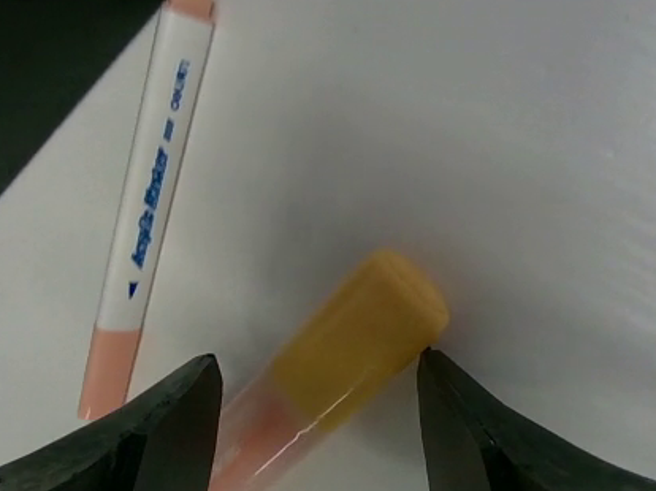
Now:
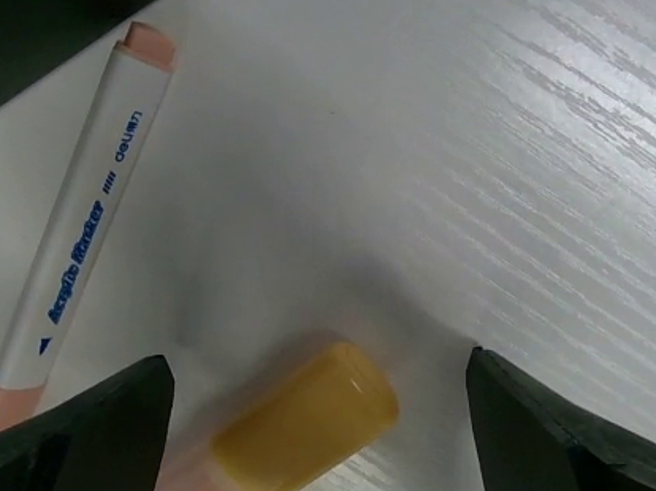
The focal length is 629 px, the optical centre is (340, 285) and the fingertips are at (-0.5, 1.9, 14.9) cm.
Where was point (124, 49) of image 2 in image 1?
[167, 7]
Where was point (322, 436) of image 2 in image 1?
[373, 345]
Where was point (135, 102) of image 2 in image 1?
[182, 52]
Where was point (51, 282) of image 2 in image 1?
[130, 230]
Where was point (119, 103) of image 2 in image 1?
[169, 56]
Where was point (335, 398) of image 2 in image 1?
[381, 306]
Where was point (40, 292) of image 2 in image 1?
[123, 239]
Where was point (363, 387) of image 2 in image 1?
[407, 292]
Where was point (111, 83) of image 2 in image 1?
[160, 40]
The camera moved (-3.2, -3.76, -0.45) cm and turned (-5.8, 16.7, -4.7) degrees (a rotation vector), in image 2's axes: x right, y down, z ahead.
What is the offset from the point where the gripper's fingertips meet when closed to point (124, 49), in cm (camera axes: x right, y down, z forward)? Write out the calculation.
Match in image 1: (167, 7)
Lens distortion: small
Without the rotation = (167, 7) rotated by (5.8, -16.7, 4.7) degrees = (-39, -143)
Shift in y = -143 - 49 = -192 px
Pixels from centre = -143 - 285 = -428 px
Depth = (focal length * move down - pixels from centre * move ahead) / shift = (629 * (-3.76) - (-428) * (-0.45)) / (-192) = (-2365.04 - 192.6) / (-192) = -2557.64 / (-192) = 13.3 cm
Right of the camera = (x - centre x) * depth / focal length = (124 - 340) * 13.3 / 629 = -4.6 cm
Down from the camera = (y - centre y) * depth / focal length = (49 - 285) * 13.3 / 629 = -5.0 cm
From the fingertips = (right, down, depth) - fingertips = (-4.6, -5.0, 13.3) - (-0.5, 1.9, 14.9) = (-4.1, -6.9, -1.6) cm
Would the fingertips close on that exact spot? no
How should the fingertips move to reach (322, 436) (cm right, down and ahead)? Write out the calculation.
Match in image 1: (373, 345)
Lens distortion: small
Without the rotation = (373, 345) rotated by (5.8, -16.7, 4.7) degrees = (184, 276)
Shift in y = 276 - 436 = -160 px
Pixels from centre = 276 - 285 = -9 px
Depth = (focal length * move down - pixels from centre * move ahead) / shift = (629 * (-3.76) - (-9) * (-0.45)) / (-160) = (-2365.04 - 4.05) / (-160) = -2369.09 / (-160) = 14.8 cm
Right of the camera = (x - centre x) * depth / focal length = (322 - 340) * 14.8 / 629 = -0.4 cm
Down from the camera = (y - centre y) * depth / focal length = (436 - 285) * 14.8 / 629 = 3.6 cm
From the fingertips = (right, down, depth) - fingertips = (-0.4, 3.6, 14.8) - (-0.5, 1.9, 14.9) = (0.1, 1.7, -0.1) cm
Would the fingertips close on that exact spot? yes
